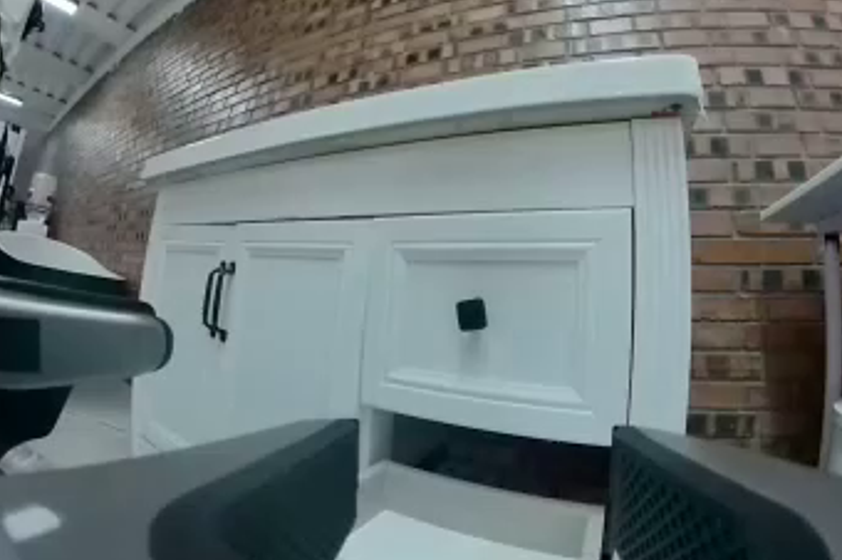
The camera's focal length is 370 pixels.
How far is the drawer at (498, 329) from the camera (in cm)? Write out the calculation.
Real size ≈ 21.0 cm
Opposite edges: (494, 428), (503, 213)
Apparent size = √((503 − 494)² + (428 − 213)²) = 215 px
Distance from the camera = focal length × real size / apparent size = 370 × 21.0 / 215 = 36.1 cm
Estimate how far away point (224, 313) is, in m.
0.521
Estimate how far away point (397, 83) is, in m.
1.105
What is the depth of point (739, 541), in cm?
4.3
